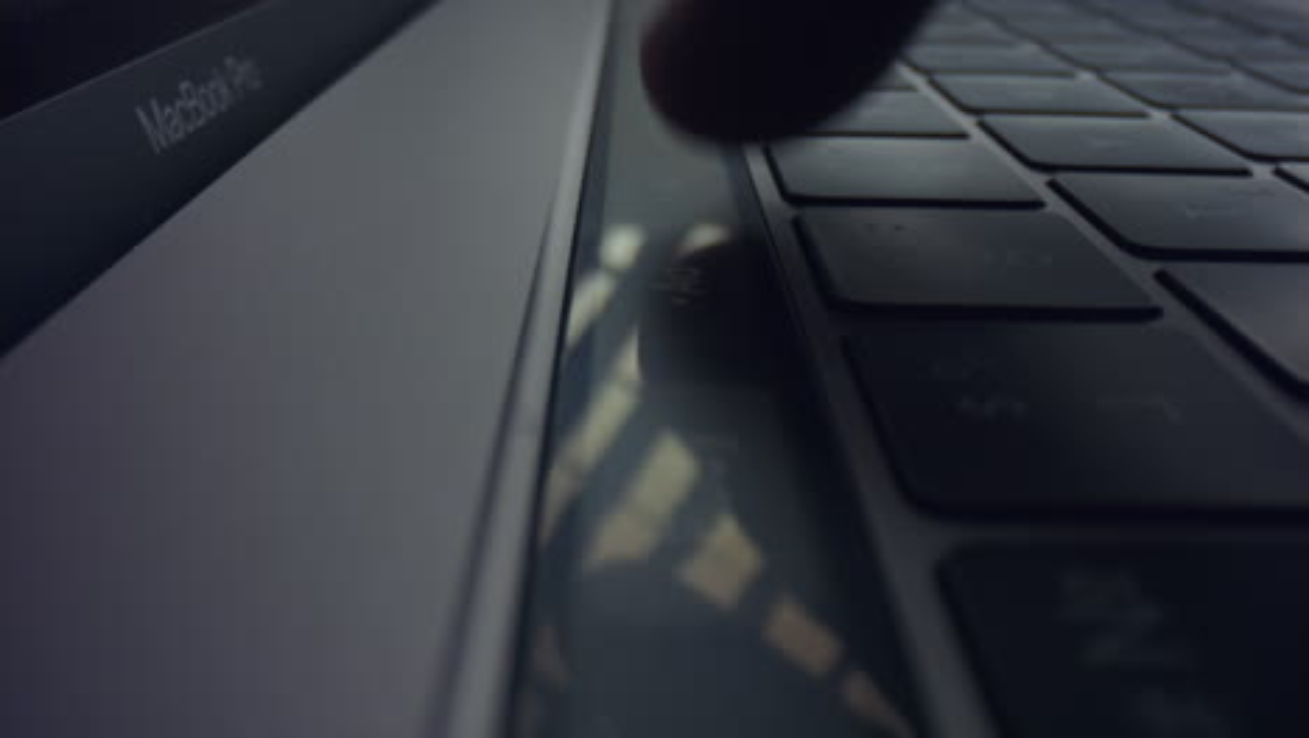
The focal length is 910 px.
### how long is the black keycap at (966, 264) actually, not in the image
1.7 centimetres

